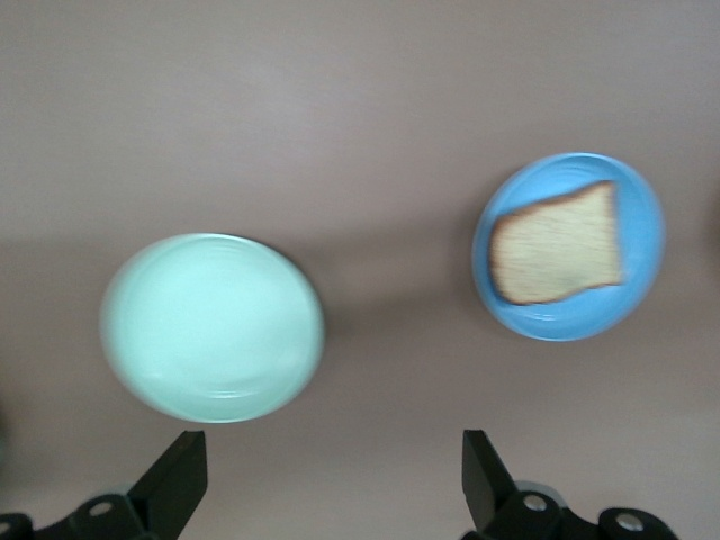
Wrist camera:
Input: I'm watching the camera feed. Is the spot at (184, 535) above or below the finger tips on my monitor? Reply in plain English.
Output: In the picture, the spot at (184, 535) is below the finger tips.
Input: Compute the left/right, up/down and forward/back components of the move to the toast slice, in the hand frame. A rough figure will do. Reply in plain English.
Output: Should be 21cm to the right, 6cm up and 29cm forward.
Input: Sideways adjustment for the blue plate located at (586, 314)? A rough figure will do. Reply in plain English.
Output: I'd say 26cm to the right.
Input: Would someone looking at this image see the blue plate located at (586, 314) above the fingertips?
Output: Yes.
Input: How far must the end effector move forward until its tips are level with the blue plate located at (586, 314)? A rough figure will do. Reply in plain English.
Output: About 32cm along the axis.
